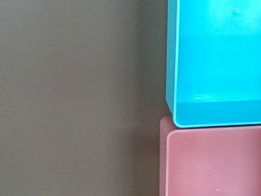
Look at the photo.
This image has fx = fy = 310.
Input: How far is pixel (27, 64) from where the picture was taken? Tell me briefly.
Output: Around 51.9 cm.
Input: How far is pixel (227, 71) from where the picture was taken? Tell me briefly.
Output: Its depth is about 56.4 cm.
Input: Need depth of pixel (234, 56) from the camera. Tell me briefly.
Output: Close to 55.9 cm.
